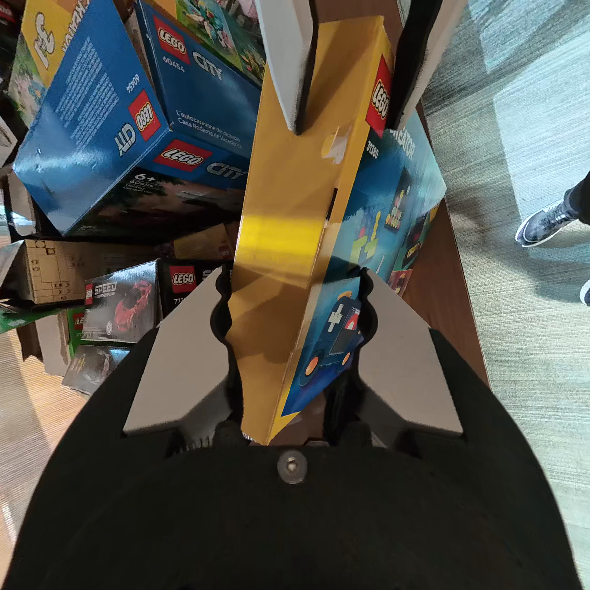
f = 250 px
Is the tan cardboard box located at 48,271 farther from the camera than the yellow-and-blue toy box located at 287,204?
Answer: yes
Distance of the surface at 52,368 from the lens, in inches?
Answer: 12.1 in
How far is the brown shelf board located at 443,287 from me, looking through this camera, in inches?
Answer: 12.0 in
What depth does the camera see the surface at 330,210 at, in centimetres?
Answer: 9.7 cm
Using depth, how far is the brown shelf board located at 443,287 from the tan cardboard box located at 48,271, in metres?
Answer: 0.471 m
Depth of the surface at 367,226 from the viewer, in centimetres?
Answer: 13.2 cm
